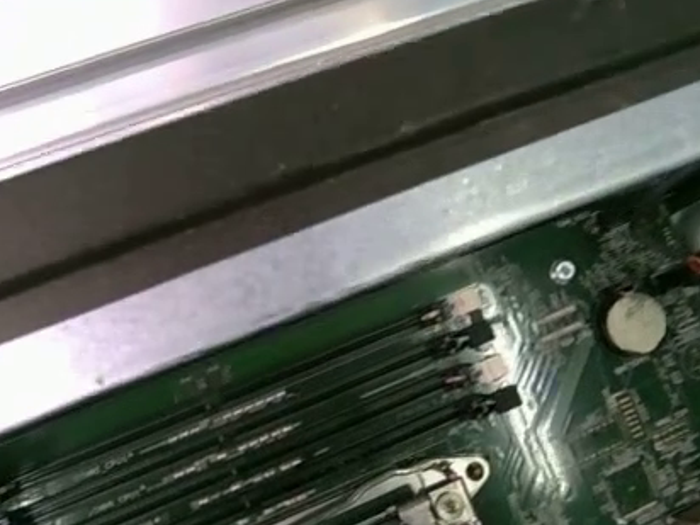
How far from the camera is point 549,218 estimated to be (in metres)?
0.06

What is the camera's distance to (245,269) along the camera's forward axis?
5.6cm

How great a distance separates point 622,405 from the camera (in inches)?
8.46

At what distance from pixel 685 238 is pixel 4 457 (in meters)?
0.23

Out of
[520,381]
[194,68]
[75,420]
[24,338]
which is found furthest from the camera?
[194,68]

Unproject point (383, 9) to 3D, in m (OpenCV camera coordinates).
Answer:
(0.012, -0.089, 0.246)

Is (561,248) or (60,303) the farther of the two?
(561,248)

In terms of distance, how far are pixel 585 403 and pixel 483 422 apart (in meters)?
0.04

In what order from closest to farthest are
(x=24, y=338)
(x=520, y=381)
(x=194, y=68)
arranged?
(x=24, y=338), (x=520, y=381), (x=194, y=68)

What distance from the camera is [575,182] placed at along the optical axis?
6.2cm

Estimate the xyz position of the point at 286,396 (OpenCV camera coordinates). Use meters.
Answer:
(-0.019, 0.040, 0.199)

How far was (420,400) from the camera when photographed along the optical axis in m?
0.20

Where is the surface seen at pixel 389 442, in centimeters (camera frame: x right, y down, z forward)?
(1.2, 5.4, 20.0)

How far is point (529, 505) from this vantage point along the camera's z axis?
0.20 metres

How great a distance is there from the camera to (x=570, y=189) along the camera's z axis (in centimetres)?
6.1

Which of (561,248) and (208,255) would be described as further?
(561,248)

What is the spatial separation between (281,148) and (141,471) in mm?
160

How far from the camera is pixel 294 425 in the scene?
19.7 cm

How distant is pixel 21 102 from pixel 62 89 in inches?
0.54

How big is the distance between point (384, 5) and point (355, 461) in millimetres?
158

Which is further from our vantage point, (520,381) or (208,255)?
(520,381)

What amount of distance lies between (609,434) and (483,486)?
0.148 feet

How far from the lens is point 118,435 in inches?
7.49
